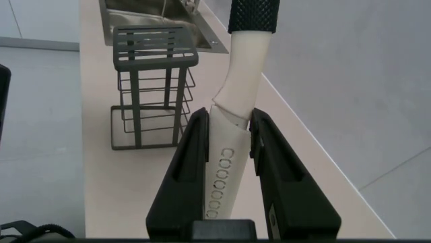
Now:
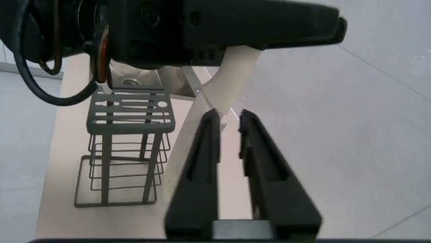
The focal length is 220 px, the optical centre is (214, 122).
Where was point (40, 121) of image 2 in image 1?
[66, 94]
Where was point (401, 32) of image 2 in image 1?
out of view
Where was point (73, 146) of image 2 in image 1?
[101, 99]
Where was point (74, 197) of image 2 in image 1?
[110, 141]
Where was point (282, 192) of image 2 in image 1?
on the gripper
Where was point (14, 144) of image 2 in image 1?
[47, 117]
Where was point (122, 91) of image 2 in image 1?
[141, 31]
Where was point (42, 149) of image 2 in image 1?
[72, 120]
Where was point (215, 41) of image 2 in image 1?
moved
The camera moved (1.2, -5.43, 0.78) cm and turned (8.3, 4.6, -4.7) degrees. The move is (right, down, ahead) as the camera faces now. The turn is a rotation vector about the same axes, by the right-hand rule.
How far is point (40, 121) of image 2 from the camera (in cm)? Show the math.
Same point in image 1: (66, 94)
Lens distortion: small
Without the rotation = (66, 94) rotated by (-8.3, -4.6, 4.7) degrees = (43, 112)
Shift in y = 112 - 121 = -9 px, too small to triangulate
Estimated depth ~ 135.0 cm
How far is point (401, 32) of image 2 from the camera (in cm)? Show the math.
Same point in image 1: out of view, so can't triangulate
Estimated depth ~ 43.8 cm
